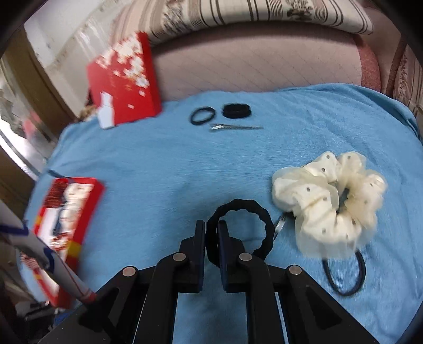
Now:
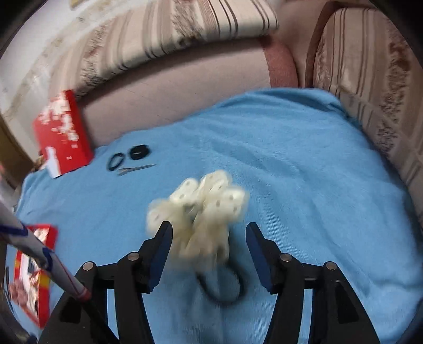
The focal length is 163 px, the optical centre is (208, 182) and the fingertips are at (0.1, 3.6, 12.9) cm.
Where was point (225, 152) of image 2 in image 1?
[341, 136]
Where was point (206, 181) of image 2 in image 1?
[346, 159]
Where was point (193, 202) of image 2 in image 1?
[336, 179]
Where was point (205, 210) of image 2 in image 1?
[364, 188]
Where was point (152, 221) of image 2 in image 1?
[302, 191]
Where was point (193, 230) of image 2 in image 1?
[343, 209]
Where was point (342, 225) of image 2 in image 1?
out of view
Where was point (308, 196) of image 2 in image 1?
[404, 199]
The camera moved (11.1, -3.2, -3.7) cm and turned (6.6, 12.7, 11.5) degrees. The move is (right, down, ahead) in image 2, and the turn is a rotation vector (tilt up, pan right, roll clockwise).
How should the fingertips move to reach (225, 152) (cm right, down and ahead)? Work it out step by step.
Same point in image 1: (341, 136)
Lens distortion: too large to triangulate
Depth ≈ 26.0 cm
Right of the camera = (x - centre x) × depth / focal length = (225 - 208) × 26.0 / 163 = 2.7 cm
Down from the camera = (y - centre y) × depth / focal length = (152 - 182) × 26.0 / 163 = -4.8 cm
Offset = (right, down, depth) - fingertips = (2.7, -4.8, 26.0) - (0.1, 3.6, 12.9) = (2.6, -8.4, 13.1) cm
Between the fingers? no
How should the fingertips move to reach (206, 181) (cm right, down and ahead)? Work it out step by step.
Same point in image 1: (346, 159)
Lens distortion: too large to triangulate
Depth ≈ 18.9 cm
Right of the camera = (x - centre x) × depth / focal length = (206 - 208) × 18.9 / 163 = -0.2 cm
Down from the camera = (y - centre y) × depth / focal length = (181 - 182) × 18.9 / 163 = -0.1 cm
Offset = (right, down, depth) - fingertips = (-0.2, -0.1, 18.9) - (0.1, 3.6, 12.9) = (-0.3, -3.7, 6.0) cm
Between the fingers? no
